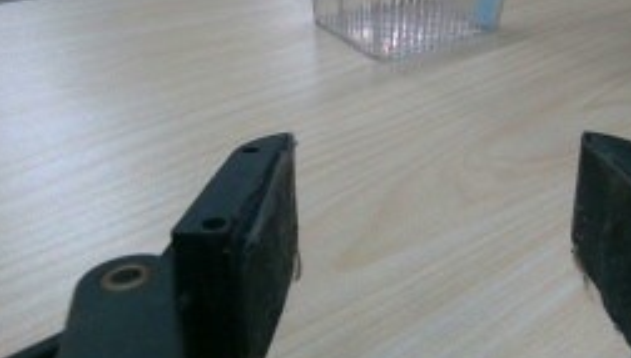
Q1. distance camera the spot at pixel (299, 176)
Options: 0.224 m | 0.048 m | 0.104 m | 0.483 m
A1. 0.224 m

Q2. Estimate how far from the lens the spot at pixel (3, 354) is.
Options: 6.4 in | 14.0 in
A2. 6.4 in

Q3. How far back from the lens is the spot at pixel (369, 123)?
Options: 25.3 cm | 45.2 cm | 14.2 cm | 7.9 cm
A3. 25.3 cm

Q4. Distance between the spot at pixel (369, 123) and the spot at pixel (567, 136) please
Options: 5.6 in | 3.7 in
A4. 3.7 in

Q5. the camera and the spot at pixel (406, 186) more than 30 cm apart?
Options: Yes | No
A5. No

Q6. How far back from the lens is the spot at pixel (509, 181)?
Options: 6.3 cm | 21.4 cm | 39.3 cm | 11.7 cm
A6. 21.4 cm

